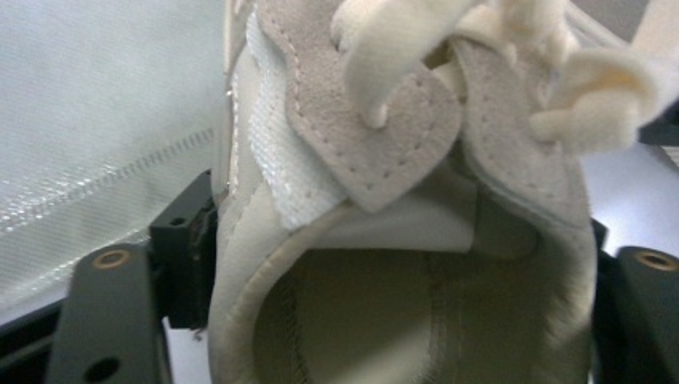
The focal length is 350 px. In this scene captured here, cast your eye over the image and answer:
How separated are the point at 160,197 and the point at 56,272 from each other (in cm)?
3.8

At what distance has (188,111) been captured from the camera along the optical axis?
4.61 inches

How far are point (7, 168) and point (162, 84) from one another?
55 millimetres

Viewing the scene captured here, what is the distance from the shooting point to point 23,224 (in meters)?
0.108

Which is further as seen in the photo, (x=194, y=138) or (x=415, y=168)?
(x=194, y=138)

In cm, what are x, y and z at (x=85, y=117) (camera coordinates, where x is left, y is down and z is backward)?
(8.4, -2.5, -11.4)

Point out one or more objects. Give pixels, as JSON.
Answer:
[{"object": "thick cream lace", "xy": [578, 96]}, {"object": "cream suede shoe", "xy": [401, 240]}]

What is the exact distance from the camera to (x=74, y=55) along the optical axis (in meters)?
0.116

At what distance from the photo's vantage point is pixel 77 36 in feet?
0.383

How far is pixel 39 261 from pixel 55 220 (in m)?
0.013

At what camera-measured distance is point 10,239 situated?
10.7 centimetres

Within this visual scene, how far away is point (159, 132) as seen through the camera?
115mm

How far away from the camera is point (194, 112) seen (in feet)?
0.385

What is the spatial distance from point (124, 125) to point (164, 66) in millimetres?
24

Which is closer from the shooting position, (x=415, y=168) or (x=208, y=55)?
(x=415, y=168)

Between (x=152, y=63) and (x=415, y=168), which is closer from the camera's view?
(x=415, y=168)

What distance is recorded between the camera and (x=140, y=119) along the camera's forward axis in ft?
0.378

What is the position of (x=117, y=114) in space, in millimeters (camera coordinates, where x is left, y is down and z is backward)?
(74, -26, -115)
